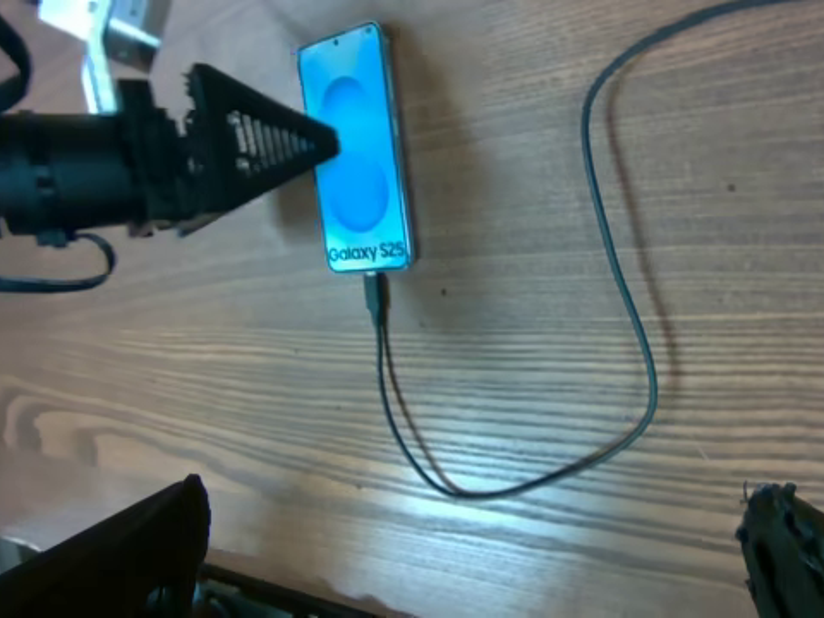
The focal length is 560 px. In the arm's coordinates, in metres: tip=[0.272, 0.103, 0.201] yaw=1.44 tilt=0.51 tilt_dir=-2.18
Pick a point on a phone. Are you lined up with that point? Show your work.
Phone: pixel (359, 145)
Going straight down, the gripper lands at: (668, 303)
Error right in the picture ≈ -0.185 m
Error up in the picture ≈ 0.083 m
Picture right, in the arm's axes = (cos(yaw), sin(yaw)) = (cos(1.44), sin(1.44)) = (0.130, 0.991)
Picture up, in the arm's axes = (-sin(yaw), cos(yaw)) = (-0.991, 0.130)
Move = error right · picture right + error up · picture up = -0.185 · (0.130, 0.991) + 0.083 · (-0.991, 0.130) = (-0.106, -0.173) m
New position = tip + move = (0.272, 0.103) + (-0.106, -0.173) = (0.166, -0.070) m
Length of the move = √((-0.106)² + (-0.173)²) = 0.203 m
Lined up (within 0.02 m)? 0.203 ≥ 0.02, so no
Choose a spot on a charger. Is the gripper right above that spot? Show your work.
Charger: pixel (646, 363)
Going straight down, the gripper lands at: (668, 303)
Error right in the picture ≈ -0.008 m
Error up in the picture ≈ -0.033 m
Picture right, in the arm's axes = (cos(yaw), sin(yaw)) = (cos(1.44), sin(1.44)) = (0.130, 0.991)
Picture up, in the arm's axes = (-sin(yaw), cos(yaw)) = (-0.991, 0.130)
Move = error right · picture right + error up · picture up = -0.008 · (0.130, 0.991) + (-0.033) · (-0.991, 0.130) = (0.032, -0.012) m
New position = tip + move = (0.272, 0.103) + (0.032, -0.012) = (0.304, 0.091) m
Length of the move = √(0.032² + (-0.012)²) = 0.034 m
Lined up (within 0.02 m)? 0.034 ≥ 0.02, so no
